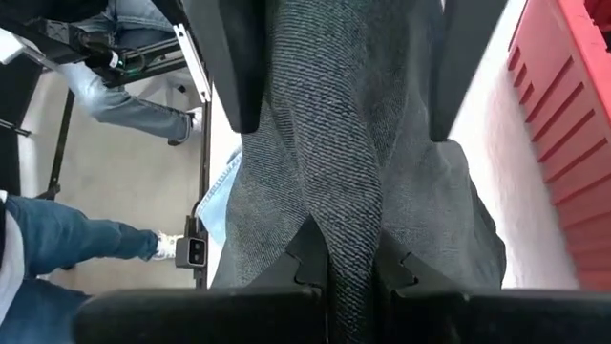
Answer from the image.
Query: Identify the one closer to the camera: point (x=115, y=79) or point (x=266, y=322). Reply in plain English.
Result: Between point (x=115, y=79) and point (x=266, y=322), the lens is nearest to point (x=266, y=322).
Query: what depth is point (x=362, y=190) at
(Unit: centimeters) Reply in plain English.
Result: Looking through the camera, point (x=362, y=190) is about 8.3 cm away.
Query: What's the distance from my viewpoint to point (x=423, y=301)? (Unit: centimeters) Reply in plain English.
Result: In camera coordinates, point (x=423, y=301) has a depth of 5.2 cm.
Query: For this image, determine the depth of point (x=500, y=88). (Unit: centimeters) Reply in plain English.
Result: The distance from the camera to point (x=500, y=88) comes out to 49.3 cm.
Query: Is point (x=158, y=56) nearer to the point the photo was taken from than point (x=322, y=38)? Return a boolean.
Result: False
